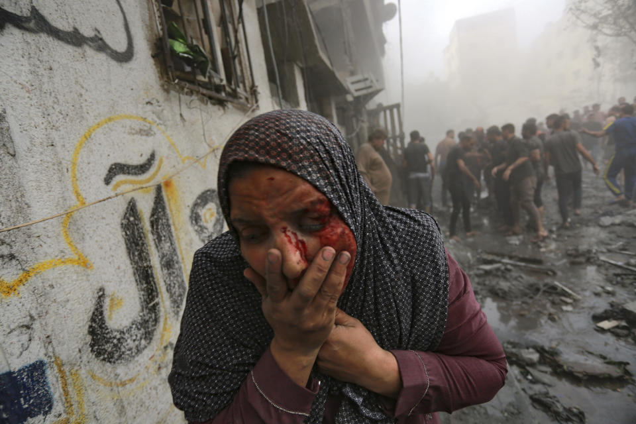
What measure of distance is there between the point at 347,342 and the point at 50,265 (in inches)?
46.4

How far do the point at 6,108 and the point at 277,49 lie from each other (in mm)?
4452

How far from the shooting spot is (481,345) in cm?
100

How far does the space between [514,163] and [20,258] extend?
21.3 feet

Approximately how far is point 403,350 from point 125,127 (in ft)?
5.75

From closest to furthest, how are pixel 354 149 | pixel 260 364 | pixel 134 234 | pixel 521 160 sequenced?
pixel 260 364 → pixel 134 234 → pixel 521 160 → pixel 354 149

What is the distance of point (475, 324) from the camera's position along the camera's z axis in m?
1.00

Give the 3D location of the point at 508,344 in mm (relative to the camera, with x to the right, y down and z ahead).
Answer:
(1852, 1285, 2879)

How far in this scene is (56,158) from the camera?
123 centimetres

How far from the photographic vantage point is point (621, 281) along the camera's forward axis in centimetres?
366

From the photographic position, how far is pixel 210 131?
2.57 metres

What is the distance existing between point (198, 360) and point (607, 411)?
9.31 feet

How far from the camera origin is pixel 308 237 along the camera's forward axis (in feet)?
2.42

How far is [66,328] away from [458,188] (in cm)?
607

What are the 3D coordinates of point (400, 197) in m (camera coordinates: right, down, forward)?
(2.40, -0.43, 8.62)

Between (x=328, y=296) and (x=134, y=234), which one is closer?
(x=328, y=296)

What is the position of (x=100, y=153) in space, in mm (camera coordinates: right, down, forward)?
(-1066, -287, 1449)

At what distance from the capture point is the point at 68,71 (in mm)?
1333

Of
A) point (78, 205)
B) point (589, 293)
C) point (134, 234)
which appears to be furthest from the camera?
point (589, 293)

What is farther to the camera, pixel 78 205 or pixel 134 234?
pixel 134 234

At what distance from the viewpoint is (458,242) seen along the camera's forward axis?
19.2 ft

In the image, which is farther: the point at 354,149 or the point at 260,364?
the point at 354,149

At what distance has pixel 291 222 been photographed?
0.73m
